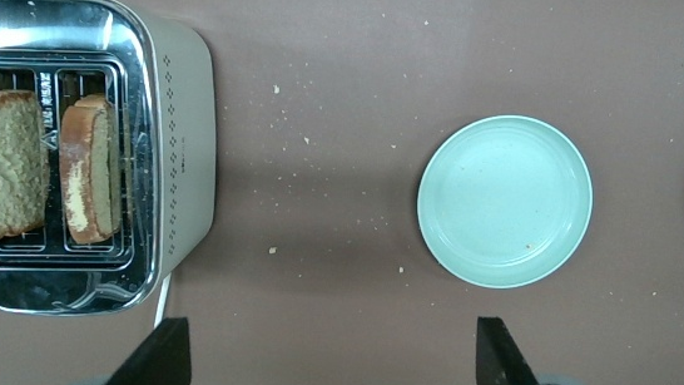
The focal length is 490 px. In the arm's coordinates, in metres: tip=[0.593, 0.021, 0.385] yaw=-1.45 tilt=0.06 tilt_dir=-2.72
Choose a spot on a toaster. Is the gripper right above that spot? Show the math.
Toaster: at (63, 44)
Where the gripper would land: (350, 147)
Offset right in the image ≈ -0.203 m
Offset up in the image ≈ 0.109 m
Image right, in the arm's axes = (cos(yaw), sin(yaw)) = (cos(-1.45), sin(-1.45)) = (0.121, -0.993)
Image up, in the arm's axes = (-sin(yaw), cos(yaw)) = (0.993, 0.121)
Move = offset right · image right + offset up · image up = -0.203 · (0.121, -0.993) + 0.109 · (0.993, 0.121) = (0.084, 0.215) m
Target = tip + move = (0.593, 0.021) + (0.084, 0.215) = (0.677, 0.236) m
Length of the move = √(0.084² + 0.215²) = 0.231 m
Lined up (within 0.02 m)? 0.231 ≥ 0.02, so no
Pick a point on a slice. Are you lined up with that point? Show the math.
Slice: at (4, 153)
Where the gripper would land: (350, 147)
Offset right in the image ≈ -0.247 m
Offset up in the image ≈ 0.032 m
Image right, in the arm's axes = (cos(yaw), sin(yaw)) = (cos(-1.45), sin(-1.45)) = (0.121, -0.993)
Image up, in the arm's axes = (-sin(yaw), cos(yaw)) = (0.993, 0.121)
Move = offset right · image right + offset up · image up = -0.247 · (0.121, -0.993) + 0.032 · (0.993, 0.121) = (0.002, 0.249) m
Target = tip + move = (0.593, 0.021) + (0.002, 0.249) = (0.595, 0.270) m
Length of the move = √(0.002² + 0.249²) = 0.249 m
Lined up (within 0.02 m)? 0.249 ≥ 0.02, so no
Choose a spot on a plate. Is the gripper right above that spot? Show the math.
Plate: at (505, 193)
Where the gripper would land: (350, 147)
Offset right in the image ≈ 0.176 m
Offset up in the image ≈ -0.057 m
Image right, in the arm's axes = (cos(yaw), sin(yaw)) = (cos(-1.45), sin(-1.45)) = (0.121, -0.993)
Image up, in the arm's axes = (-sin(yaw), cos(yaw)) = (0.993, 0.121)
Move = offset right · image right + offset up · image up = 0.176 · (0.121, -0.993) + (-0.057) · (0.993, 0.121) = (-0.035, -0.182) m
Target = tip + move = (0.593, 0.021) + (-0.035, -0.182) = (0.558, -0.161) m
Length of the move = √((-0.035)² + (-0.182)²) = 0.185 m
Lined up (within 0.02 m)? 0.185 ≥ 0.02, so no
